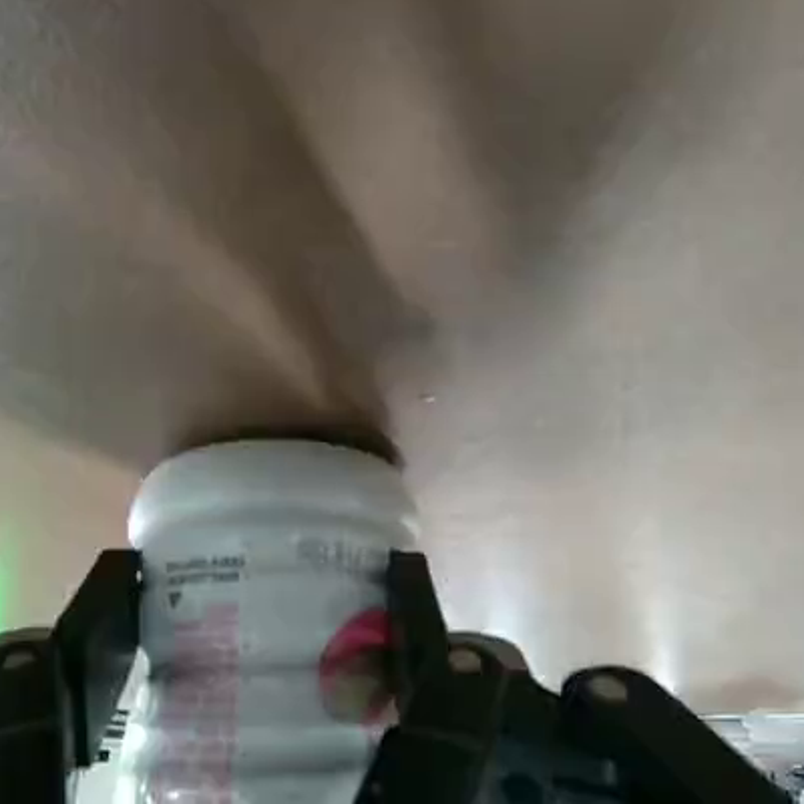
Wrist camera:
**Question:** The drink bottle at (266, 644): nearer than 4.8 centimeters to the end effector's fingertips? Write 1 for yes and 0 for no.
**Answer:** 1

